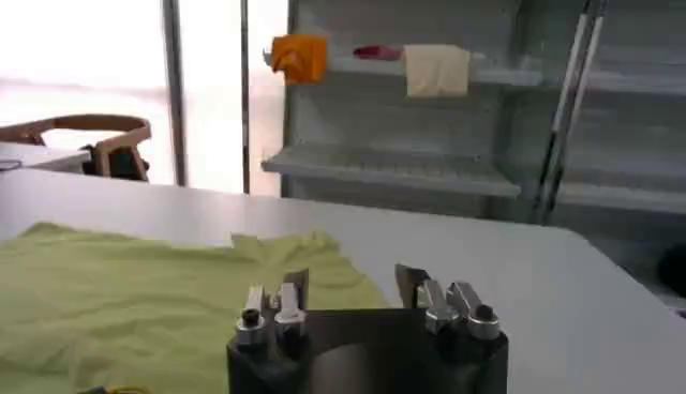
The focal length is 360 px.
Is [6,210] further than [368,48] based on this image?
No

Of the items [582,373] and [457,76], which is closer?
[582,373]

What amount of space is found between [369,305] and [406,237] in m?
0.21

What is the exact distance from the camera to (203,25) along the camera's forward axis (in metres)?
1.75

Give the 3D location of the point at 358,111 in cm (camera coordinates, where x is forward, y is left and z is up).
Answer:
(154.0, -4.9, 39.9)

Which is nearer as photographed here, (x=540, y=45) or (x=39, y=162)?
(x=39, y=162)

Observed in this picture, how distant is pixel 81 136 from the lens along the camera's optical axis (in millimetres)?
1930

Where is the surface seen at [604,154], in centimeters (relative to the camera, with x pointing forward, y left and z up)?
(139.4, -101.8, 19.5)

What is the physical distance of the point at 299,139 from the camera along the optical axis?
161.2 centimetres

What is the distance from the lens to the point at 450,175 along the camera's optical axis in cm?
127.3

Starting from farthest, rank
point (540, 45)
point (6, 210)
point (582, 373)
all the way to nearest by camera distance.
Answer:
1. point (540, 45)
2. point (6, 210)
3. point (582, 373)

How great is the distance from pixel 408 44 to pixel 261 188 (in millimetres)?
1005

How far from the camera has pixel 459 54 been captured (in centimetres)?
109.6

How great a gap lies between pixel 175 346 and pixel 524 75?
1190 millimetres

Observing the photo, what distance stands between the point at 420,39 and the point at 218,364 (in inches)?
57.75

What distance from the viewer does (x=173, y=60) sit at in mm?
1819

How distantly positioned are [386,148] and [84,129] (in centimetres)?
161.1

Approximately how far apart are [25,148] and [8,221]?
56.4 centimetres

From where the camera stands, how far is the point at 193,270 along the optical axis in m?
0.44

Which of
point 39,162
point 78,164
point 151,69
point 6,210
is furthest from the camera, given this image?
point 151,69

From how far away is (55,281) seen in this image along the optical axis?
1.305 ft

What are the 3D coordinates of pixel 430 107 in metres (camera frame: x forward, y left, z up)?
(1.491, -0.349, 0.405)

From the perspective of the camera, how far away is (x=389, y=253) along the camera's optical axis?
52.6 cm
